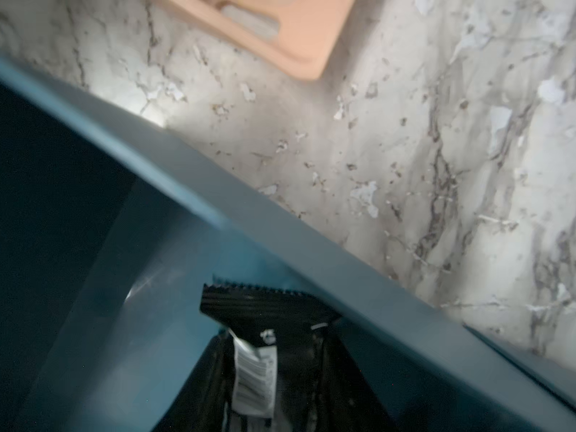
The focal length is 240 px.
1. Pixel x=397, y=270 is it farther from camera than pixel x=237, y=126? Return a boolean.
True
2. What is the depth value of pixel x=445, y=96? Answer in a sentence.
It's about 0.096 meters away.
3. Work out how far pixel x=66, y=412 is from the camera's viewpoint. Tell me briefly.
Close to 0.089 meters.
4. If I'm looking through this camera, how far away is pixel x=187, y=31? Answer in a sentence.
It's roughly 0.074 meters from the lens.
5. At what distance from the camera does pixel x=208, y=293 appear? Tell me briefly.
Approximately 0.083 meters.
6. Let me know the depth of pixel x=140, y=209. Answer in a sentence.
I'd say 0.080 meters.
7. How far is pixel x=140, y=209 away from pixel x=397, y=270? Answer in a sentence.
It's about 0.104 meters.
